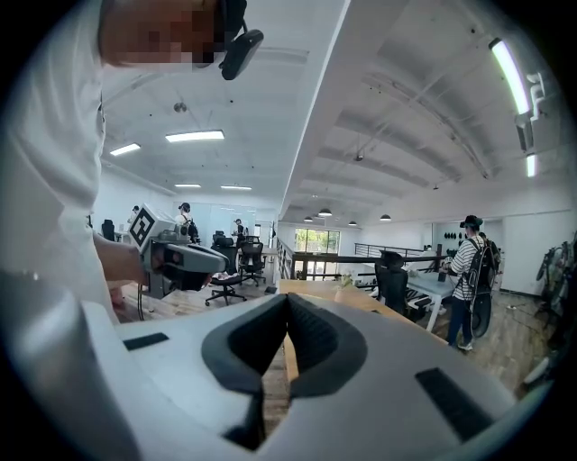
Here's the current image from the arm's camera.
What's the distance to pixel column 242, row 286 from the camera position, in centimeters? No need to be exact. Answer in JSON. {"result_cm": 275}
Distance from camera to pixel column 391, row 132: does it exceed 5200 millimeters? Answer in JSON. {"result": false}
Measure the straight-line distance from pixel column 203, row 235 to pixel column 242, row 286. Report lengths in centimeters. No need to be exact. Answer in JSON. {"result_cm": 353}
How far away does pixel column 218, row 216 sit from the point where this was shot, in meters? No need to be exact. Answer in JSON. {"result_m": 5.28}
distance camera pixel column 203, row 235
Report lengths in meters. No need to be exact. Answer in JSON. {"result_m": 5.06}
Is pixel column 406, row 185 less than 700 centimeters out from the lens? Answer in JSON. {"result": true}
